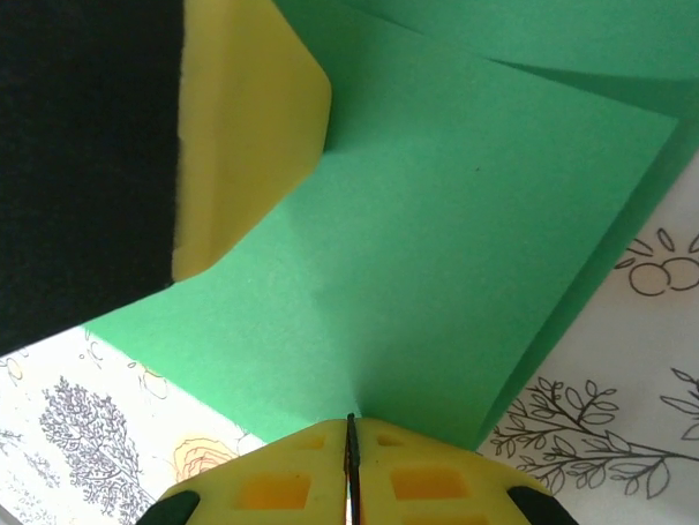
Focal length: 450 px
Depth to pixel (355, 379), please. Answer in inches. 3.7in
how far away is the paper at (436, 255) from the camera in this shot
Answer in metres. 0.078m
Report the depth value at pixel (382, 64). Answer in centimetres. 7.3cm
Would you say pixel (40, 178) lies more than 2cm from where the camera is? yes
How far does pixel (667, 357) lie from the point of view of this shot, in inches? 2.6in
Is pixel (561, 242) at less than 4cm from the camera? no
